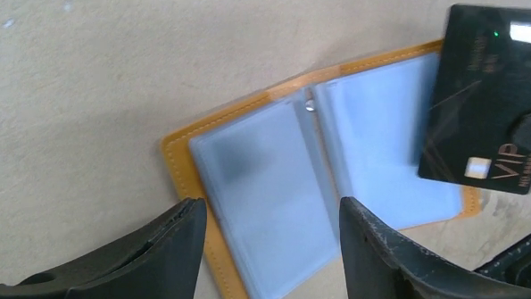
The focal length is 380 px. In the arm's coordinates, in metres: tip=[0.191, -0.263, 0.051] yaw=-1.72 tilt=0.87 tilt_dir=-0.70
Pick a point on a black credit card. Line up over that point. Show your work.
Black credit card: pixel (512, 48)
Going straight down, the gripper lands at: (236, 189)
Error right in the image ≈ 0.093 m
Error up in the image ≈ 0.062 m
Image right, in the arm's axes = (cos(yaw), sin(yaw)) = (cos(-1.72), sin(-1.72)) = (-0.149, -0.989)
Image up, in the arm's axes = (-sin(yaw), cos(yaw)) = (0.989, -0.149)
Move = error right × image right + error up × image up = 0.093 × (-0.149, -0.989) + 0.062 × (0.989, -0.149) = (0.047, -0.101) m
Target = tip + move = (0.191, -0.263) + (0.047, -0.101) = (0.238, -0.364) m
Length of the move = √(0.047² + (-0.101)²) = 0.111 m
Lined up already (within 0.02 m)? 0.111 ≥ 0.02, so no
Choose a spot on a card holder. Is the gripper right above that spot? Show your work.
Card holder: pixel (310, 143)
Going straight down, the gripper lands at: (236, 189)
Error right in the image ≈ 0.041 m
Error up in the image ≈ 0.018 m
Image right, in the arm's axes = (cos(yaw), sin(yaw)) = (cos(-1.72), sin(-1.72)) = (-0.149, -0.989)
Image up, in the arm's axes = (-sin(yaw), cos(yaw)) = (0.989, -0.149)
Move = error right × image right + error up × image up = 0.041 × (-0.149, -0.989) + 0.018 × (0.989, -0.149) = (0.012, -0.043) m
Target = tip + move = (0.191, -0.263) + (0.012, -0.043) = (0.203, -0.306) m
Length of the move = √(0.012² + (-0.043)²) = 0.045 m
Lined up (within 0.02 m)? 0.045 ≥ 0.02, so no
